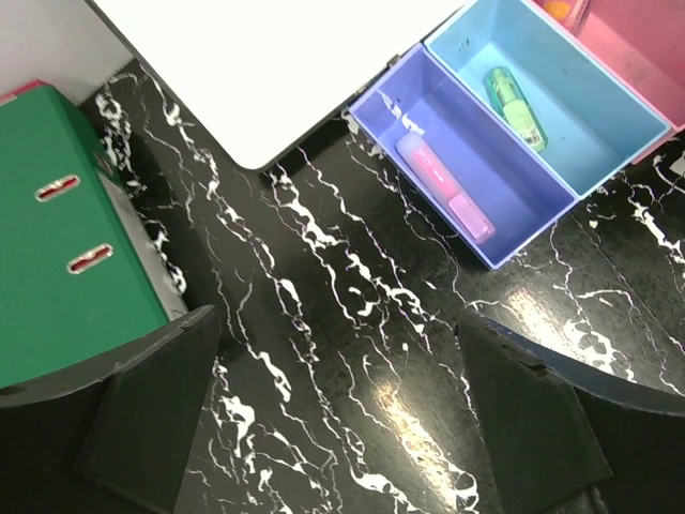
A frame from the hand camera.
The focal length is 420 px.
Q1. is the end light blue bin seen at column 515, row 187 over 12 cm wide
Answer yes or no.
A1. no

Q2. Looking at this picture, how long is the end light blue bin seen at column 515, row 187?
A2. 18 cm

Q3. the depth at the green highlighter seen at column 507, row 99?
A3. 36 cm

